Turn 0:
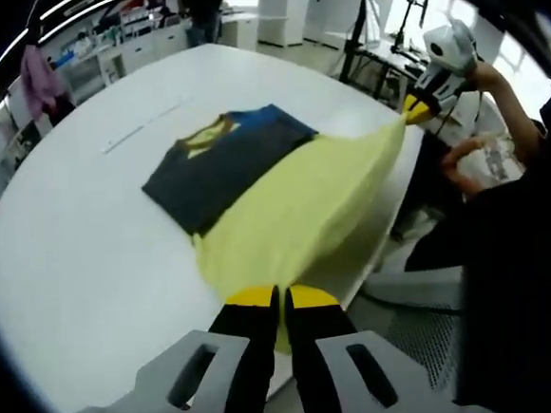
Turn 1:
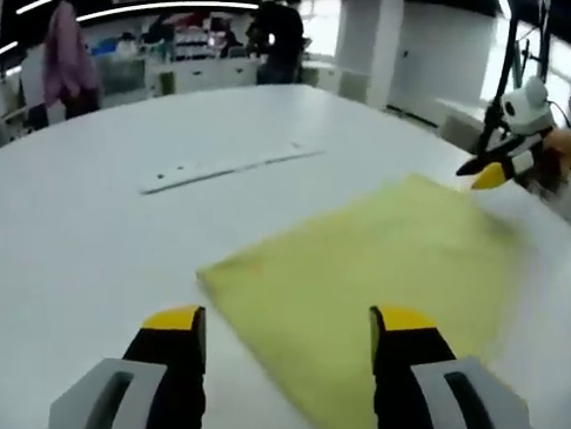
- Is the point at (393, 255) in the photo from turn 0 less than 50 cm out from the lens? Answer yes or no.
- yes
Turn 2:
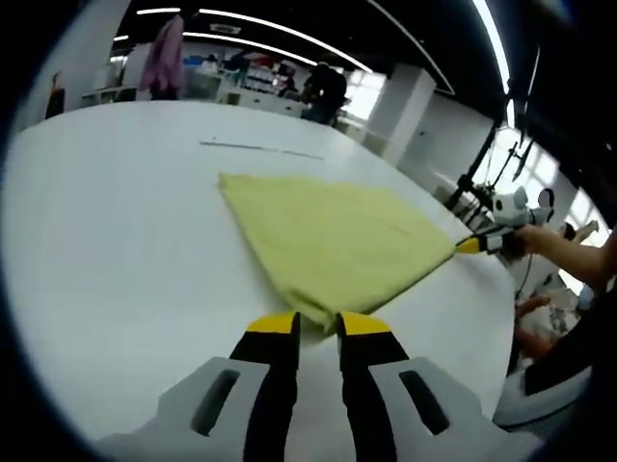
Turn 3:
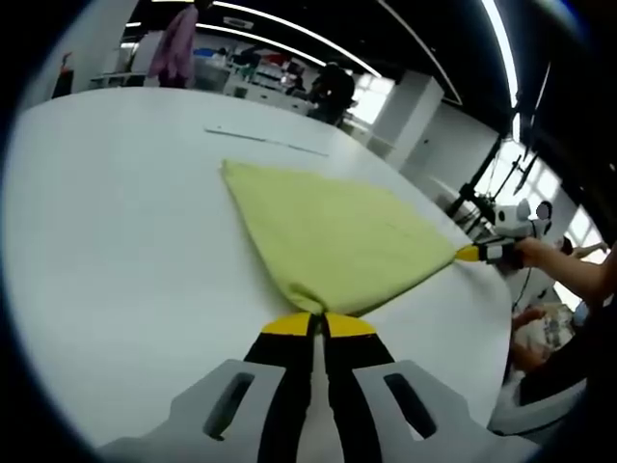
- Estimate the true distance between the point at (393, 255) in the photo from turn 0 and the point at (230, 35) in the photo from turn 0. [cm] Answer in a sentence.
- The distance from the point at (393, 255) in the photo from turn 0 to the point at (230, 35) in the photo from turn 0 is 304.1 cm.
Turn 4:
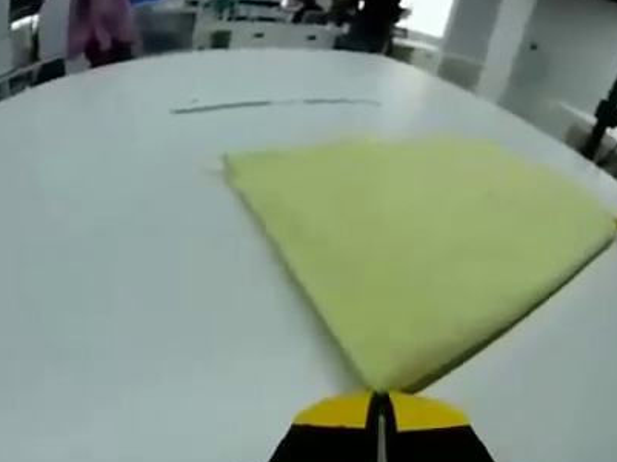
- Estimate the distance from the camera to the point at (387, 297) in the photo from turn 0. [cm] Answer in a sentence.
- The point at (387, 297) in the photo from turn 0 sits 20.9 cm from the camera.
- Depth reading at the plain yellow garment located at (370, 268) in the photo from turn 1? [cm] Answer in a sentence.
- The plain yellow garment located at (370, 268) in the photo from turn 1 has a depth from the camera of 20.9 cm.
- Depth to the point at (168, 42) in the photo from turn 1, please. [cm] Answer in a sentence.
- As far as I can tell, the point at (168, 42) in the photo from turn 1 is 410.7 cm from the camera.
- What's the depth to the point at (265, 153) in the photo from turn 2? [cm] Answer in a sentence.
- The point at (265, 153) in the photo from turn 2 is at a depth of 37.0 cm.
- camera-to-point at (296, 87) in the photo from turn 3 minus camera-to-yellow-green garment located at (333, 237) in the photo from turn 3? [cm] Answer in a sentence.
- The range offset of the point at (296, 87) in the photo from turn 3 beyond the yellow-green garment located at (333, 237) in the photo from turn 3 is 342.8 cm.
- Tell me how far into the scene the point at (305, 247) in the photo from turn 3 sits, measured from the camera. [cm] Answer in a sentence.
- Relative to the camera, the point at (305, 247) in the photo from turn 3 sits at a depth of 16.6 cm.
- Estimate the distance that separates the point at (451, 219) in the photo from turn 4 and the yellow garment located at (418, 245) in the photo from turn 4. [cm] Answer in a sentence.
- distance from the point at (451, 219) in the photo from turn 4 to the yellow garment located at (418, 245) in the photo from turn 4 is roughly 4.8 cm
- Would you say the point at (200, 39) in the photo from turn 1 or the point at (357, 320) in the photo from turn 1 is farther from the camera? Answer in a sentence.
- Measured from the camera, the farther of the point at (200, 39) in the photo from turn 1 and the point at (357, 320) in the photo from turn 1 is the point at (200, 39) in the photo from turn 1.
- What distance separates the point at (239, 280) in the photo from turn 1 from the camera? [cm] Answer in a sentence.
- In camera coordinates, the point at (239, 280) in the photo from turn 1 has a depth of 18.8 cm.
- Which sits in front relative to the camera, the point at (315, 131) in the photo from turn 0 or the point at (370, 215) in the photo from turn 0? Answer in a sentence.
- Out of the point at (315, 131) in the photo from turn 0 and the point at (370, 215) in the photo from turn 0, closest to the camera is the point at (370, 215) in the photo from turn 0.
